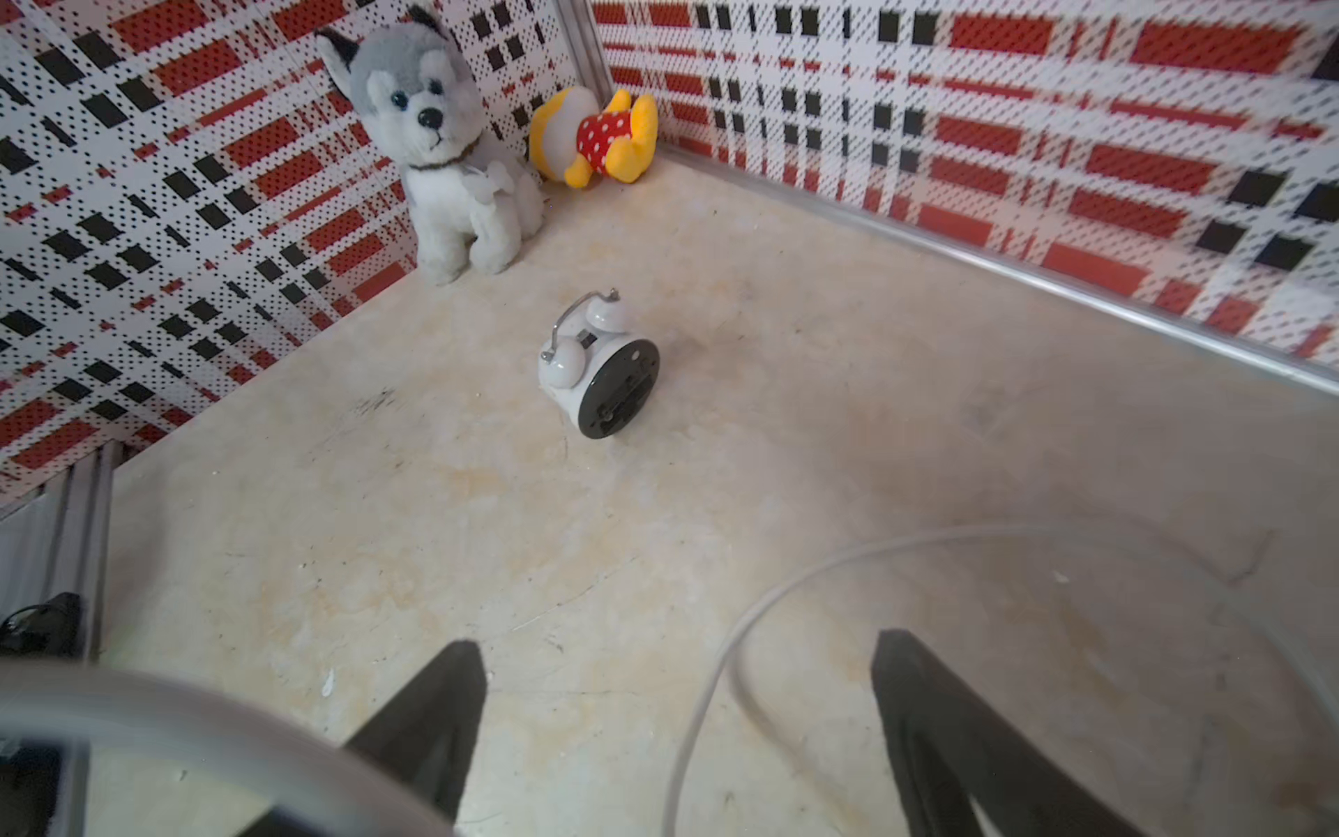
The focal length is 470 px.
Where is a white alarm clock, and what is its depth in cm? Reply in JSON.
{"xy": [597, 364], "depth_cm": 31.3}
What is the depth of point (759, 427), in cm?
35.0
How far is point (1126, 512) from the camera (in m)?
0.262
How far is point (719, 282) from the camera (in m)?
0.458
